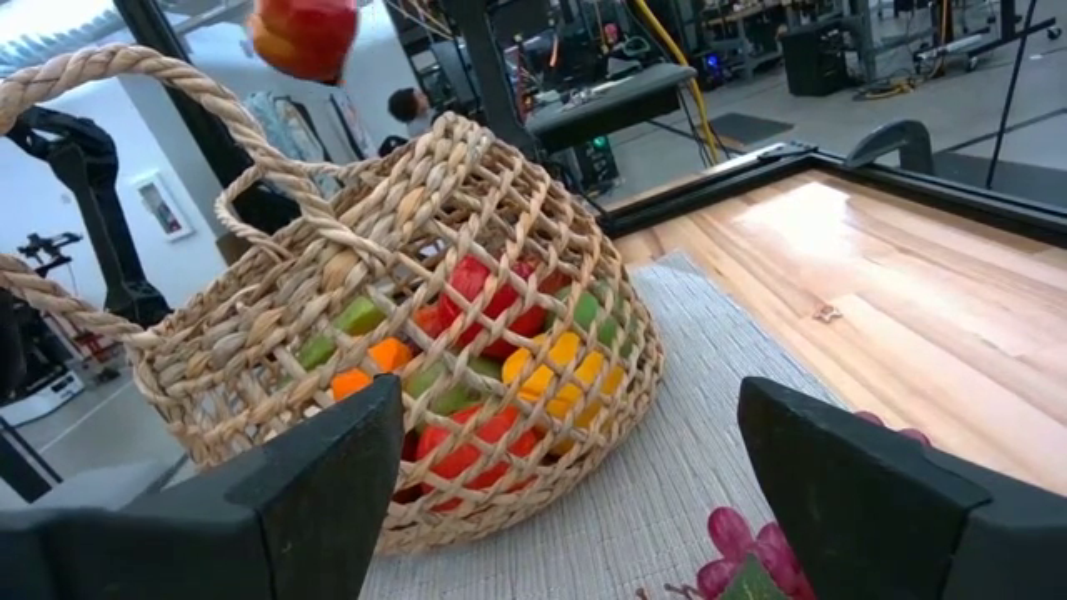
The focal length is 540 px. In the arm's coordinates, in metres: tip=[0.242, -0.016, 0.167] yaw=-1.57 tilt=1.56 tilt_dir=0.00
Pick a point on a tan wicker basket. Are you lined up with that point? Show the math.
Tan wicker basket: pixel (450, 199)
Spot straight below the gripper: below the image
Error right in the image: about -0.046 m
Error up in the image: about 0.179 m
Image right, in the arm's axes = (cos(yaw), sin(yaw)) = (cos(-1.57), sin(-1.57)) = (0.001, -1.000)
Image up, in the arm's axes = (-sin(yaw), cos(yaw)) = (1.000, 0.001)
Move = error right * image right + error up * image up = -0.046 * (0.001, -1.000) + 0.179 * (1.000, 0.001) = (0.179, 0.046) m
Goal = tip + move = (0.242, -0.016) + (0.179, 0.046) = (0.421, 0.030) m
Length of the move = sqrt(0.179^2 + 0.046^2) = 0.185 m
Lined up (within 0.02 m)? 0.185 >= 0.02, so no
